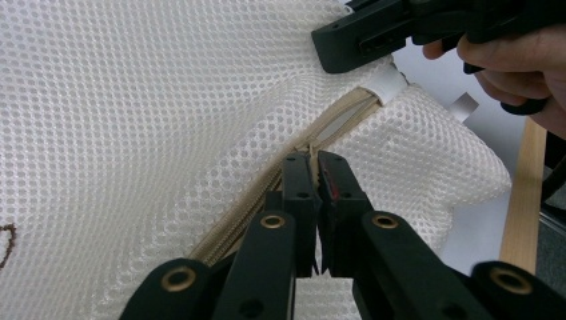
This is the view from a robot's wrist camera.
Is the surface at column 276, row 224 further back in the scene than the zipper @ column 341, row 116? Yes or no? no
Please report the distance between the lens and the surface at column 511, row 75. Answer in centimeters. around 15.2 centimeters
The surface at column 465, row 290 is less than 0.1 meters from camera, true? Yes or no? yes
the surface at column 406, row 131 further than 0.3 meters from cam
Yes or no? no
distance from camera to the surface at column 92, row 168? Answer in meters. around 0.145 meters
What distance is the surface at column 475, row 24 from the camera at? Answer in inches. around 5.1 inches
